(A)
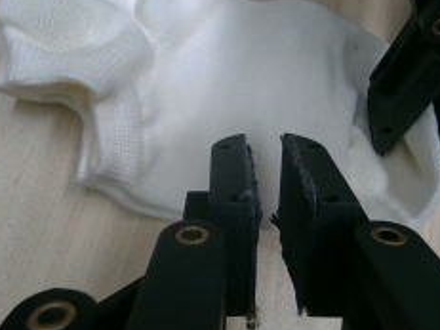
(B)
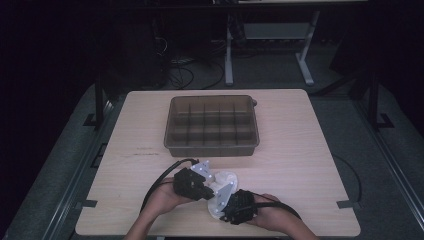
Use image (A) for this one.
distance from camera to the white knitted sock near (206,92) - 12.2 cm
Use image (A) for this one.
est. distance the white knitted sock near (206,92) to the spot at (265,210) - 3.9 cm
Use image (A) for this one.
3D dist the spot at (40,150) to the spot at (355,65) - 10.5 cm
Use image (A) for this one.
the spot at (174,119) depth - 11.8 cm
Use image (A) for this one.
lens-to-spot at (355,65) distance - 13.1 cm
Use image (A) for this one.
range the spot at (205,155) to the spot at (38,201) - 5.5 cm
